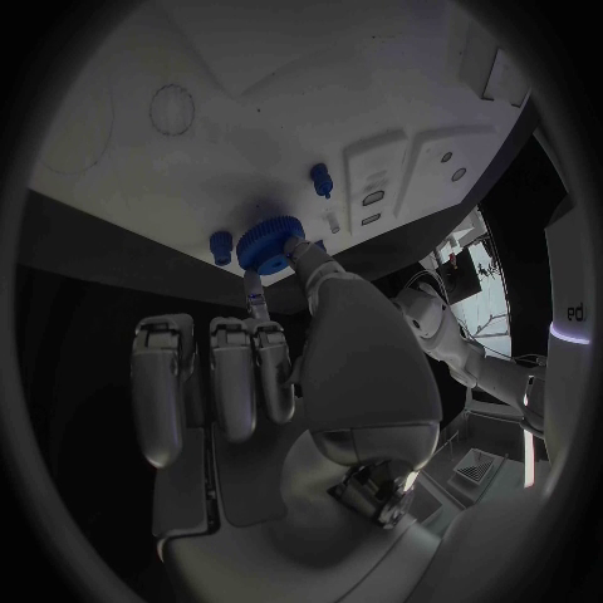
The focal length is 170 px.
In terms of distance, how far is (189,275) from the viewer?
0.595 feet

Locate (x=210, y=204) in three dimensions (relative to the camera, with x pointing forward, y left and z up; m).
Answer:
(0.107, 0.064, 0.057)

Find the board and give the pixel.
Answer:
[251, 102]

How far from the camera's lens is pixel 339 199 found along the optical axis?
0.150 metres

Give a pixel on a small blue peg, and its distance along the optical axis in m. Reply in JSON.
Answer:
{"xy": [322, 182], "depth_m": 0.108}

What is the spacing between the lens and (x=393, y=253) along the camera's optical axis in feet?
1.190

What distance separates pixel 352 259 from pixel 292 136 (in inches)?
10.24

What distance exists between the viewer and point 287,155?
9.5cm

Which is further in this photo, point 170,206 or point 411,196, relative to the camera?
point 411,196

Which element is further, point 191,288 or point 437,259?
point 437,259

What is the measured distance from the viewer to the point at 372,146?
9.5 cm

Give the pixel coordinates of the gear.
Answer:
(270, 243)

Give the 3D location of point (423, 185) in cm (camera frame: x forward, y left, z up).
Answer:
(13.9, -14.0, 10.3)

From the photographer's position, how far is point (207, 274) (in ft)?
0.643

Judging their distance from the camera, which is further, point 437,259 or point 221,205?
point 437,259

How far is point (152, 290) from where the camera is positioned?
6.89 inches

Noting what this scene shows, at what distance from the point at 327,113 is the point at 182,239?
0.134m

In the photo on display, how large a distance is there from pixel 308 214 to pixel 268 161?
0.070m

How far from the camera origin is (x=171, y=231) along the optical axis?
0.110 meters

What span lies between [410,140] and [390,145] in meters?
0.027
